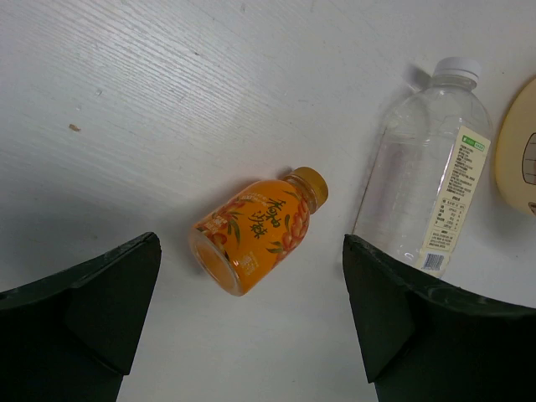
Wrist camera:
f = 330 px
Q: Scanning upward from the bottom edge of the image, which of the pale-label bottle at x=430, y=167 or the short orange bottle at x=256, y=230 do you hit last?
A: the pale-label bottle
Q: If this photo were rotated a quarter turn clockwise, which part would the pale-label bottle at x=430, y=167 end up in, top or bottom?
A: bottom
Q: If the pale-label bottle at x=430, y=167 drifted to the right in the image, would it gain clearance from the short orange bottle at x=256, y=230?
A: yes
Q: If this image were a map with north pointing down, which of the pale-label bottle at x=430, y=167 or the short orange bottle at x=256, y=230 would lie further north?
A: the short orange bottle
